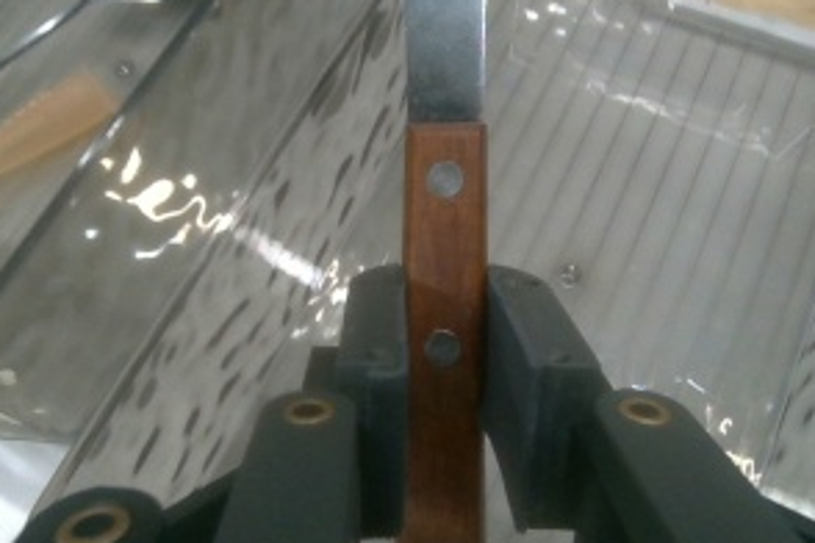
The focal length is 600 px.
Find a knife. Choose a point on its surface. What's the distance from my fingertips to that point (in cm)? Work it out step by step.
Where the fingertips would meet: at (437, 309), depth ≈ 11.2 cm
Knife: at (442, 261), depth ≈ 8.4 cm
Forward = object depth − fingertip depth = 8.4 − 11.2 = -2.8 cm
Right of the fingertips ≈ -0.2 cm
Down from the fingertips ≈ -0.8 cm
Straight-line distance = √(forward² + right² + down²) = √((-2.8)² + (-0.2)² + (-0.8)²) = 2.9 cm
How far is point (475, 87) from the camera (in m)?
0.085
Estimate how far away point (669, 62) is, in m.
0.230
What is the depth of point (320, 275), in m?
0.208
